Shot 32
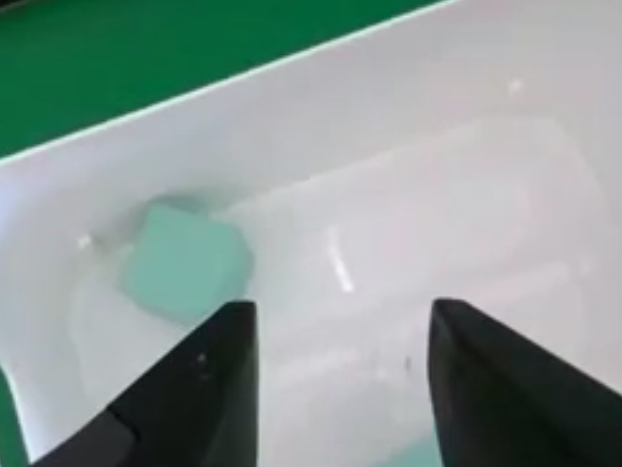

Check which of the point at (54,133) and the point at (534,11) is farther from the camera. For the point at (54,133) versus the point at (534,11), the deeper object is the point at (54,133).
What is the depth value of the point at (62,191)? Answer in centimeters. The distance from the camera to the point at (62,191) comes out to 22.6 cm.
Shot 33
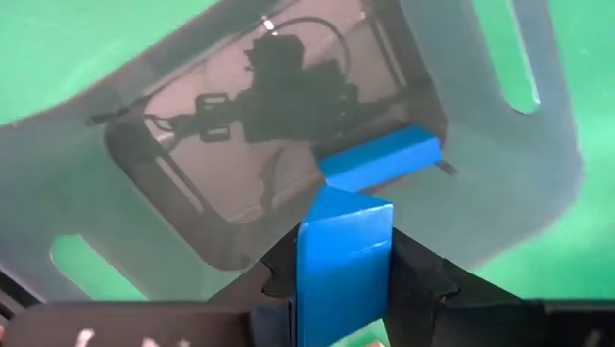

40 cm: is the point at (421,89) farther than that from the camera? no
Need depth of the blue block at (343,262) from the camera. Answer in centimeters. The blue block at (343,262) is at a depth of 7.6 cm.
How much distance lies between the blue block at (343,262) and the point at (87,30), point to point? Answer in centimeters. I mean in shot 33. The straight-line distance between the blue block at (343,262) and the point at (87,30) is 17.0 cm.
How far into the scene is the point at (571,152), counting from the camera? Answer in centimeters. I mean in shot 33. The z-distance from the camera to the point at (571,152) is 12.2 cm.
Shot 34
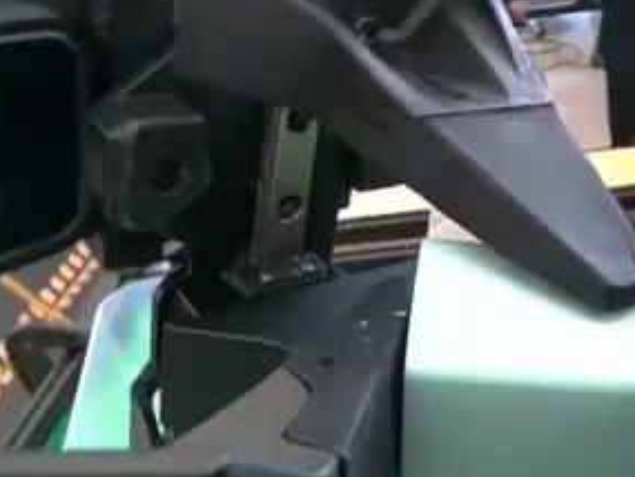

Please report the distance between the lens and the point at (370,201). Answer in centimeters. The point at (370,201) is at a depth of 71.8 cm.
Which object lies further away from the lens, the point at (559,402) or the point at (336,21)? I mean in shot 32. Of the point at (559,402) and the point at (336,21), the more distant from the viewpoint is the point at (336,21).
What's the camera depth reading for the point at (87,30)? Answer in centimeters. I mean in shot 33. The point at (87,30) has a depth from the camera of 15.8 cm.
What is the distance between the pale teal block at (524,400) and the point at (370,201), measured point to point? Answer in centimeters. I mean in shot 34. The pale teal block at (524,400) and the point at (370,201) are 63.8 cm apart.
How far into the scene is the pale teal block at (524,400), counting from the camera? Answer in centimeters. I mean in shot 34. The pale teal block at (524,400) sits 8.4 cm from the camera.
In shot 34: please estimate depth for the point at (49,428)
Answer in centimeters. The range from the camera to the point at (49,428) is 58.9 cm.
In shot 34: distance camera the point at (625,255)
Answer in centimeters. The point at (625,255) appears at a camera distance of 9.4 cm.
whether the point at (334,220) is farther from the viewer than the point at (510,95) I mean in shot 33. no
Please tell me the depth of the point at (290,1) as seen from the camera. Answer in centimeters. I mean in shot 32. As far as I can tell, the point at (290,1) is 29.9 cm from the camera.
